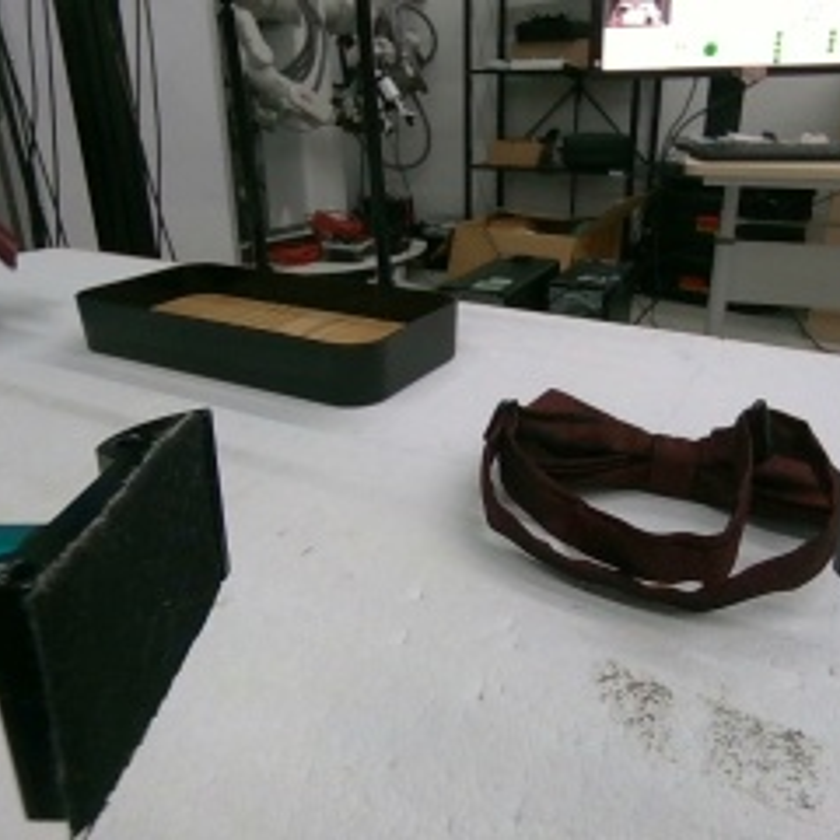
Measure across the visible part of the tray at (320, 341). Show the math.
Actual size ≈ 20.0 cm
Edges: (80, 309), (448, 356)
Size in pixels = √((448 - 80)² + (356 - 309)²) = 371 px
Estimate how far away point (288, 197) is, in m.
3.140
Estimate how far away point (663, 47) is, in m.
1.591
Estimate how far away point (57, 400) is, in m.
0.354
